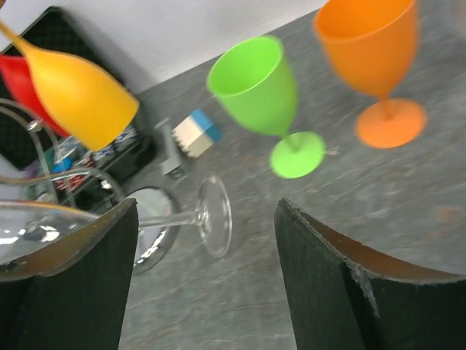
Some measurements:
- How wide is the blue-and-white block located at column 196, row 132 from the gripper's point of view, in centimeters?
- 6.3 cm
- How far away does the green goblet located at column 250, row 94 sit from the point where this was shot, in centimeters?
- 31.4 cm
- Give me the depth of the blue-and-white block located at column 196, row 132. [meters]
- 0.540 m
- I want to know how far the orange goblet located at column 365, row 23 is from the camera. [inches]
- 13.1 in
